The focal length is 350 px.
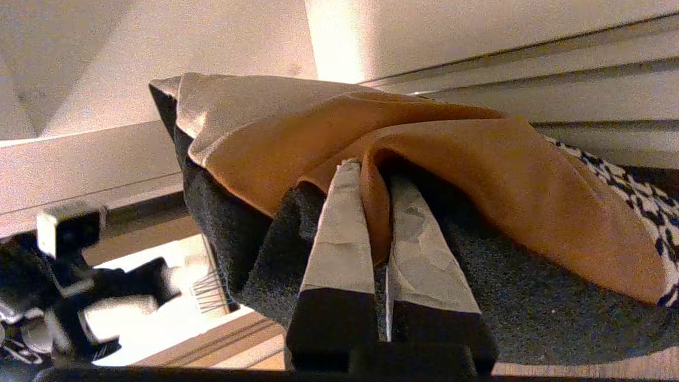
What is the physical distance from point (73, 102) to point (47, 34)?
0.088 metres

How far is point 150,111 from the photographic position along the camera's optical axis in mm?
543

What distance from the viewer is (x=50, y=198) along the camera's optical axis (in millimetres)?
494

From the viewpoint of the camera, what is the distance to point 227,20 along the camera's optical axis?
1.849 ft

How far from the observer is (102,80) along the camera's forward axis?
501 millimetres

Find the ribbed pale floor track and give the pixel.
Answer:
(559, 84)

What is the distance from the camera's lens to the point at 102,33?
0.483m

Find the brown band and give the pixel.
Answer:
(424, 158)

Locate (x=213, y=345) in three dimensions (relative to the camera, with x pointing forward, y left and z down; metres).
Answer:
(1.526, 0.558, 0.680)

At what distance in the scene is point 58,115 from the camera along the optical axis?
0.487 metres

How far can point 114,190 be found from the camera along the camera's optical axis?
0.529 m

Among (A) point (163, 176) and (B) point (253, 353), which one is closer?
(A) point (163, 176)

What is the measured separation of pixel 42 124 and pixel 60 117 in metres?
0.024

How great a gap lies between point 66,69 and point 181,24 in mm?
170

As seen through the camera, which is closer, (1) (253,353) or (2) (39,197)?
(2) (39,197)

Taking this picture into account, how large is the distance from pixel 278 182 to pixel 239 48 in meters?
0.498

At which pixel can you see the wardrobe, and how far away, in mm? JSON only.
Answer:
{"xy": [154, 46], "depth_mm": 521}

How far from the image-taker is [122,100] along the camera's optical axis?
0.521 m

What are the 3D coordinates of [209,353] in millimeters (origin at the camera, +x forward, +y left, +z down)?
(1490, 561, 700)
